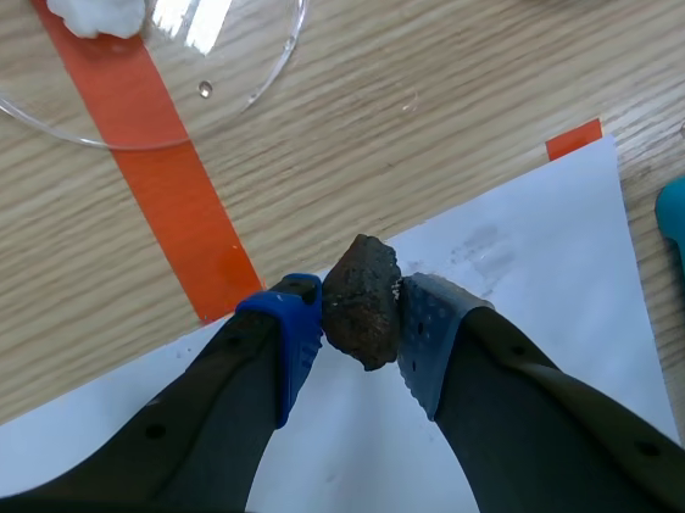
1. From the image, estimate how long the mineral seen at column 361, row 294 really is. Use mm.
approx. 36 mm
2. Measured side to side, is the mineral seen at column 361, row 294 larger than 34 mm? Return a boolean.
false
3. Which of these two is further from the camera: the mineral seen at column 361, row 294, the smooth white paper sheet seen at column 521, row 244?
the smooth white paper sheet
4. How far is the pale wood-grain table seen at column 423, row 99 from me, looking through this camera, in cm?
approx. 13.6 cm
